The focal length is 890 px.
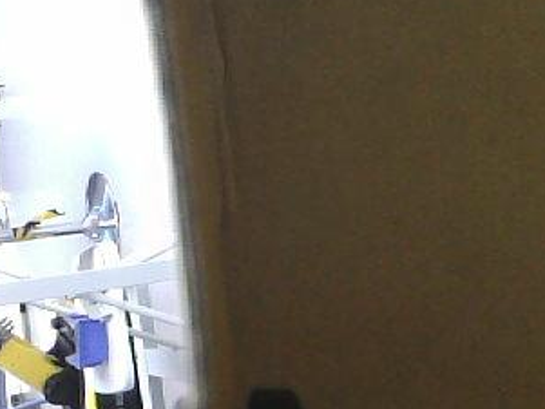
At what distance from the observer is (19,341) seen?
345.8 centimetres

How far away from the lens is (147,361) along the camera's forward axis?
286.5cm

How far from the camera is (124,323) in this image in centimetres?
246.1

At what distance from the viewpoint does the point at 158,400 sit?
3.01 m

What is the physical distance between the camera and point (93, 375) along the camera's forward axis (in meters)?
2.57
